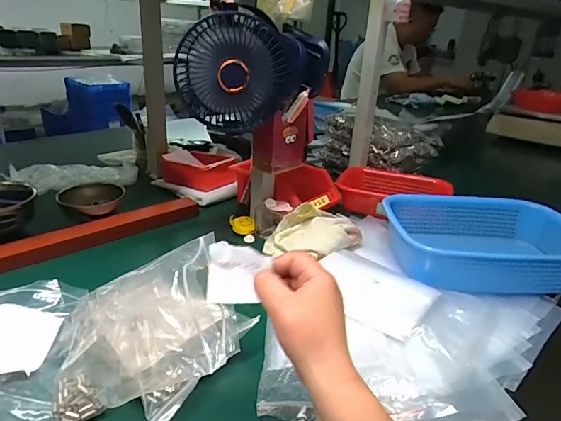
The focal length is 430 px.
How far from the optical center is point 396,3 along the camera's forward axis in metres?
0.806

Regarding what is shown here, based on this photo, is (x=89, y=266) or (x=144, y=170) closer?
(x=89, y=266)

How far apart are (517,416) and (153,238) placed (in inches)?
23.87

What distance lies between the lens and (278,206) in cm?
72.4

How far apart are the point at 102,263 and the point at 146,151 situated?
0.298m

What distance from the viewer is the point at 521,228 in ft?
2.421

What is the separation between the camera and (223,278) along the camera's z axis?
392 mm

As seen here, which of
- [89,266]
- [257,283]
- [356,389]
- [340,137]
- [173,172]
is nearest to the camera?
[356,389]

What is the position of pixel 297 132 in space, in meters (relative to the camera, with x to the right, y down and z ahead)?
(0.026, -0.123, 0.676)

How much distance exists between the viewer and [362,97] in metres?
0.900

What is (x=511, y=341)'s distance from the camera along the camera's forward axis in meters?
0.516

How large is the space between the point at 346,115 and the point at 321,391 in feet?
2.552

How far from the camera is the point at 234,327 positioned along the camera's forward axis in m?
0.390

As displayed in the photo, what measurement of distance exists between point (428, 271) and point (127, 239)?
0.507 meters

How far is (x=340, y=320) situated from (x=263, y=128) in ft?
1.194

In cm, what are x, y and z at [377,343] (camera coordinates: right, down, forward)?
(11.1, 15.1, 49.0)

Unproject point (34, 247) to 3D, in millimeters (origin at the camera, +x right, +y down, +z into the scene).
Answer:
(-370, 56, 647)

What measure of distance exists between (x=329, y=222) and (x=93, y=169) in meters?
0.523

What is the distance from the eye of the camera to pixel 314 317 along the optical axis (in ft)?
1.109

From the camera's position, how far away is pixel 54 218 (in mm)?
728

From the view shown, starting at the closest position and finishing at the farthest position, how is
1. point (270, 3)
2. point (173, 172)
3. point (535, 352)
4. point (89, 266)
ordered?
point (535, 352), point (270, 3), point (89, 266), point (173, 172)

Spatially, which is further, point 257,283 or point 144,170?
point 144,170

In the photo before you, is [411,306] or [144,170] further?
[144,170]
